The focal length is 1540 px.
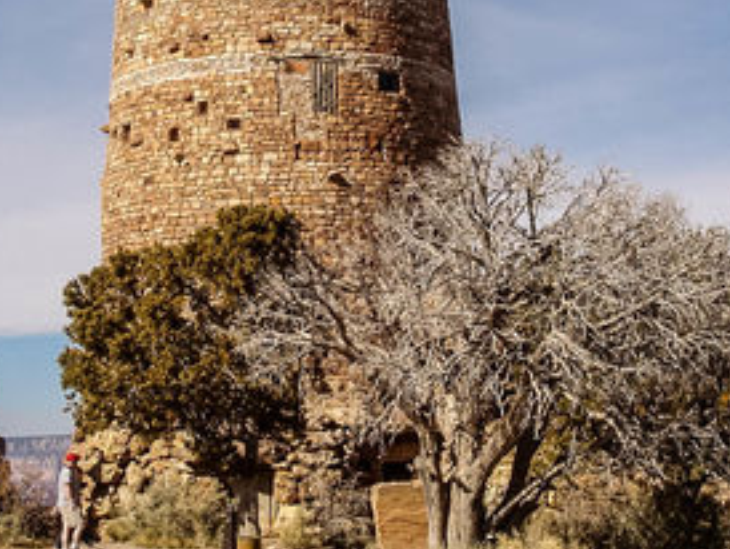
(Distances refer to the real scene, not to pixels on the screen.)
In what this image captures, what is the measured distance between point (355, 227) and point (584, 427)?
7.50 m

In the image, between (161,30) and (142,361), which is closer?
(142,361)

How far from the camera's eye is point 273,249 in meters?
21.8

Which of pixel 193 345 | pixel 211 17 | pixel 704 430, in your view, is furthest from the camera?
pixel 211 17

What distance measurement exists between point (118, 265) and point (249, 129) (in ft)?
11.9

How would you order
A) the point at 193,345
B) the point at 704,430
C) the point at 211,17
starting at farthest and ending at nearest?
1. the point at 211,17
2. the point at 193,345
3. the point at 704,430

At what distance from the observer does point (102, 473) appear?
2511 cm

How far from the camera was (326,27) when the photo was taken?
24304 mm

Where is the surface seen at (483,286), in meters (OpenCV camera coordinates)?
(1.30, 0.13, 16.92)

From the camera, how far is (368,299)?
19705mm

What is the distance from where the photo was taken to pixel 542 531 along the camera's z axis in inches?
734

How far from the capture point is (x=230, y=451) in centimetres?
2074

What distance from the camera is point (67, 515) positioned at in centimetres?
2055

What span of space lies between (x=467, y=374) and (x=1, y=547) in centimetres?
950

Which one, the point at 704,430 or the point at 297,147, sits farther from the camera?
the point at 297,147

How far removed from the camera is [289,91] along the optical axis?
79.0 ft

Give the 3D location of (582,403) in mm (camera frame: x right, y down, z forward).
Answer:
(2300, 1368, 16418)

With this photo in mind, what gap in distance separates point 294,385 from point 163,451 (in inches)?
177

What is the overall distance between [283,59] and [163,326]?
5.59 metres

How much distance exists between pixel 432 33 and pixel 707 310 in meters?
10.0

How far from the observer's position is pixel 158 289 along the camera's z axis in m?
21.0

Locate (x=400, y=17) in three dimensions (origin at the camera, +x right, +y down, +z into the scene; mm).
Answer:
(582, -4183, 24966)

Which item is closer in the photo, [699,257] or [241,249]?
[699,257]
